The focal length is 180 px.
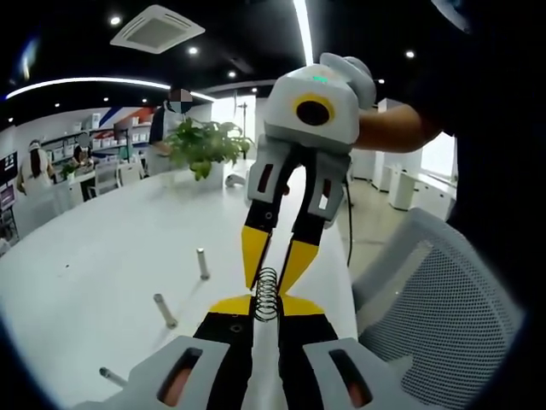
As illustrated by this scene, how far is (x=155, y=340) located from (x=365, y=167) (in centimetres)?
570.1

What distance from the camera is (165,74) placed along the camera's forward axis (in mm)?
3025

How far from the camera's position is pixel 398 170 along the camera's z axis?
3082mm

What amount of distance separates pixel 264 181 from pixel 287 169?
0.91 inches

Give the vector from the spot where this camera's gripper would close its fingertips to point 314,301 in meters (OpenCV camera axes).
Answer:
(0.061, 0.074, 0.121)

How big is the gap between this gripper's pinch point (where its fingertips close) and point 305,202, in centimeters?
7.5

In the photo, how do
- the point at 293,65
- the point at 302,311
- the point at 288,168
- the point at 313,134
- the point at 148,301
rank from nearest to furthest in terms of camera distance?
the point at 302,311, the point at 313,134, the point at 288,168, the point at 148,301, the point at 293,65

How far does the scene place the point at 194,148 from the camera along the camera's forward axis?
0.647 meters

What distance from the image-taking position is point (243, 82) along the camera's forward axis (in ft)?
13.531

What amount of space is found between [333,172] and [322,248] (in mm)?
261

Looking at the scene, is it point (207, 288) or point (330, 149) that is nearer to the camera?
point (330, 149)

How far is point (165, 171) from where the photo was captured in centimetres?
122.9

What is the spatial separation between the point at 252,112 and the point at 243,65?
161.9 cm

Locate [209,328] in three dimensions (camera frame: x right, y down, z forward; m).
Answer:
(-0.027, 0.051, 0.064)

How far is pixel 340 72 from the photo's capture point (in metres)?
0.099

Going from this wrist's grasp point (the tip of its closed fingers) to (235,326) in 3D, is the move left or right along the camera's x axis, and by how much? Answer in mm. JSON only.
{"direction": "left", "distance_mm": 19}

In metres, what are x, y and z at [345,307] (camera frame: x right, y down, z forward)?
(0.110, 0.140, 0.222)

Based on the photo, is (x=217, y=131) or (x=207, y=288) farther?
(x=217, y=131)

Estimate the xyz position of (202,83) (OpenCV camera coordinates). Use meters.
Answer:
(-1.964, -3.717, 3.989)

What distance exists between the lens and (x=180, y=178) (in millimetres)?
1012

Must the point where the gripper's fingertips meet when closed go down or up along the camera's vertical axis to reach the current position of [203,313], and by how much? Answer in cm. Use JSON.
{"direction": "down", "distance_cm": 8.1}

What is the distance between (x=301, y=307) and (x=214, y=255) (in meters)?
0.282

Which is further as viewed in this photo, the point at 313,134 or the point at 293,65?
the point at 293,65

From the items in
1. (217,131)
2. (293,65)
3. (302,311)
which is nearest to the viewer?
(302,311)

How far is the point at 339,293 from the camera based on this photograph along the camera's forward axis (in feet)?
0.817

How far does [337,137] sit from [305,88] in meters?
0.046

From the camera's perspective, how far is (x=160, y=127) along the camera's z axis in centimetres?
104.5
